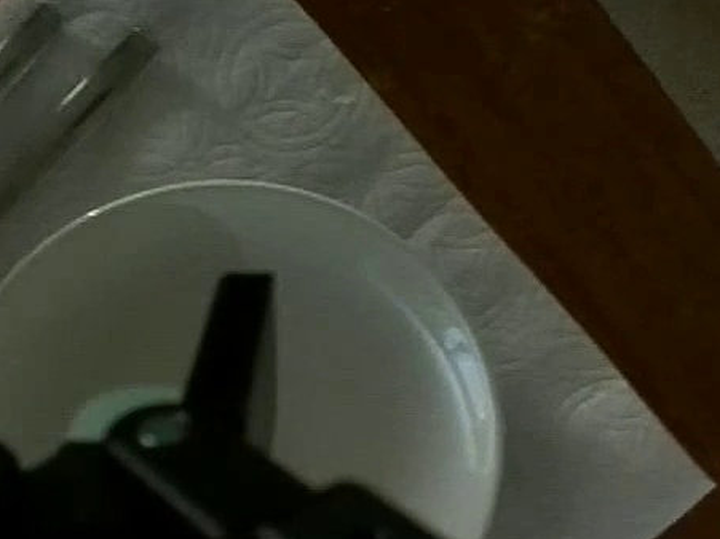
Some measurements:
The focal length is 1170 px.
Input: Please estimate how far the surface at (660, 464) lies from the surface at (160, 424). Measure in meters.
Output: 0.421
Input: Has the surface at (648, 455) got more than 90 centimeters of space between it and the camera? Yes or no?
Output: no
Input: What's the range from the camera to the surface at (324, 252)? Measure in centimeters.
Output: 46.1
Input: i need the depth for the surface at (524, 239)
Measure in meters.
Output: 0.482
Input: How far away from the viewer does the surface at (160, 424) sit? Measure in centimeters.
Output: 11.6
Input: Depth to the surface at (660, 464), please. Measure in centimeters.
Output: 50.5
